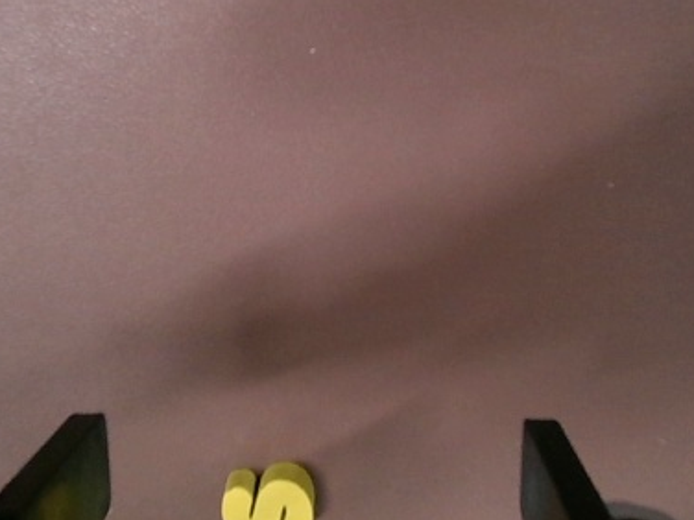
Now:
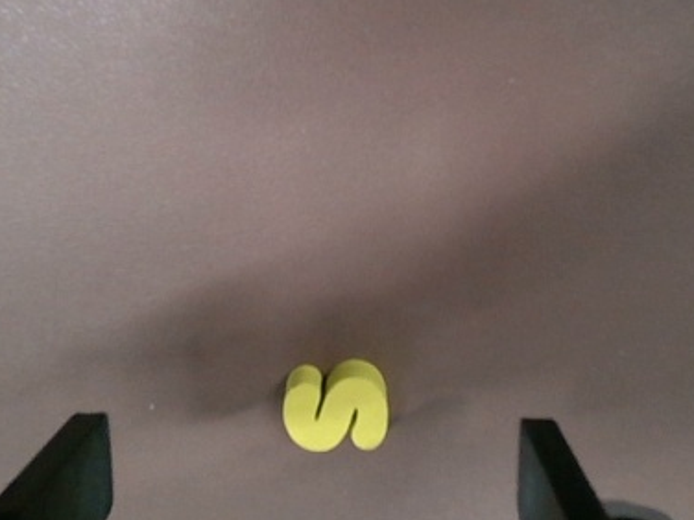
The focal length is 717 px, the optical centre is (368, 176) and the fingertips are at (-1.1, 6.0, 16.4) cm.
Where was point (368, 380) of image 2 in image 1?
[293, 482]
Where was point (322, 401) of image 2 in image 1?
[254, 501]
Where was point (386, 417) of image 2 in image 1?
[311, 511]
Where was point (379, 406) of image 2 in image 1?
[303, 503]
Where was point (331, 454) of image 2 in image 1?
out of view
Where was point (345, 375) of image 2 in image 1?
[275, 477]
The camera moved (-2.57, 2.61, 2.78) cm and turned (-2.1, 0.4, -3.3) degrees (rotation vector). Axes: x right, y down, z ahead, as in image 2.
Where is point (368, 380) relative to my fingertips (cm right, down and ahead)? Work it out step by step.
In image 1: (293, 482)
Lens distortion: small
Without the rotation = (293, 482) rotated by (2.1, -0.4, 3.3) degrees = (273, 447)
Parallax in x = 273 − 368 = -95 px
Pixels from centre = 273 − 368 = -95 px
Depth = (focal length × move right − pixels from centre × move ahead) / parallax = (717 × (-2.57) − (-95) × 2.78) / (-95) = (-1842.69 − (-264.1)) / (-95) = -1578.59 / (-95) = 16.6 cm
Right of the camera = (x − centre x) × depth / focal length = (368 − 368) × 16.6 / 717 = 0.0 cm
Down from the camera = (y − centre y) × depth / focal length = (380 − 176) × 16.6 / 717 = 4.7 cm
Offset = (right, down, depth) − fingertips = (0.0, 4.7, 16.6) − (-1.1, 6.0, 16.4) = (1.1, -1.3, 0.2) cm
Between the fingers? maybe
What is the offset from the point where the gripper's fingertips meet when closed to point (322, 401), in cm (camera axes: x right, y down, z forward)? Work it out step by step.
In image 1: (254, 501)
Lens distortion: small
Without the rotation = (254, 501) rotated by (2.1, -0.4, 3.3) degrees = (233, 463)
Parallax in x = 233 − 322 = -89 px
Pixels from centre = 233 − 368 = -135 px
Depth = (focal length × move right − pixels from centre × move ahead) / parallax = (717 × (-2.57) − (-135) × 2.78) / (-89) = (-1842.69 − (-375.3)) / (-89) = -1467.39 / (-89) = 16.5 cm
Right of the camera = (x − centre x) × depth / focal length = (322 − 368) × 16.5 / 717 = -1.1 cm
Down from the camera = (y − centre y) × depth / focal length = (401 − 176) × 16.5 / 717 = 5.2 cm
Offset = (right, down, depth) − fingertips = (-1.1, 5.2, 16.5) − (-1.1, 6.0, 16.4) = (0.0, -0.8, 0.1) cm
Between the fingers? yes
